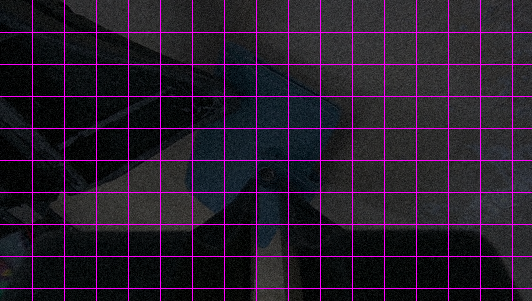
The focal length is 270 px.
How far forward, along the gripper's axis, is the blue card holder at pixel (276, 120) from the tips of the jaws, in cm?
2.1 centimeters
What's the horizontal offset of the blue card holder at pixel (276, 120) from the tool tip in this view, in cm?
0.5 centimeters to the right
